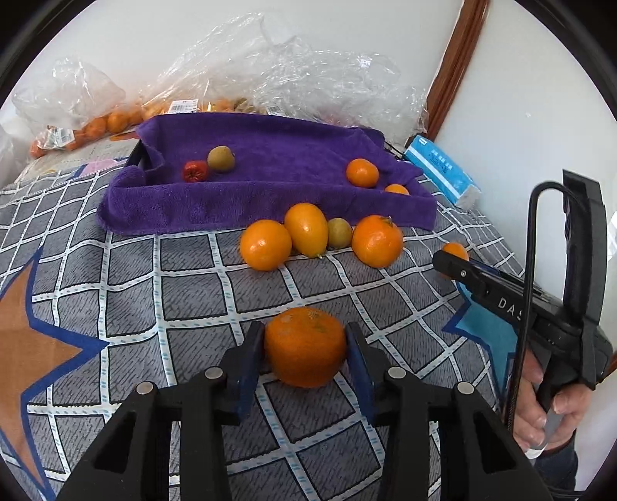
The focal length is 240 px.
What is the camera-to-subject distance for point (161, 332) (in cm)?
10.5

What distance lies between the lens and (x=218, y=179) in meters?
0.20

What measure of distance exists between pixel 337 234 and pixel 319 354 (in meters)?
0.11

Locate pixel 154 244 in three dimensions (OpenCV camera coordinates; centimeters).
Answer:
(-10.5, -1.7, 14.1)

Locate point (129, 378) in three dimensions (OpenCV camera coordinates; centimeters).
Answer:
(-8.5, 5.4, 8.3)

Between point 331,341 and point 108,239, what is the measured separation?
169mm

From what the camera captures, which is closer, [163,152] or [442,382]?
[442,382]

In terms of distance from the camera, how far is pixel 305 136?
0.33 meters

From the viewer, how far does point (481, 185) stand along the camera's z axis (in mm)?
473

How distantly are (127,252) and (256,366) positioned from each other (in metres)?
0.12

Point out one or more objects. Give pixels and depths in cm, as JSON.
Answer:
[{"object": "purple towel", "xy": [278, 154], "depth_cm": 27.2}, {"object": "bed", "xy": [193, 284], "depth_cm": 13.1}, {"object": "loose orange", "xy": [305, 346], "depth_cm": 9.5}]

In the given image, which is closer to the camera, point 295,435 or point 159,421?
point 159,421

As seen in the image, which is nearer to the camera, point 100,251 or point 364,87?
point 100,251

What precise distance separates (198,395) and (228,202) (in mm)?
129

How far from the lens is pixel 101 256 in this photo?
11.9 cm

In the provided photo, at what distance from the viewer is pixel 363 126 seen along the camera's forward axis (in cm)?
41.1

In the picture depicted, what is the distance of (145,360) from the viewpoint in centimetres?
9.2

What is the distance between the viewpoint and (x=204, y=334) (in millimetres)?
114
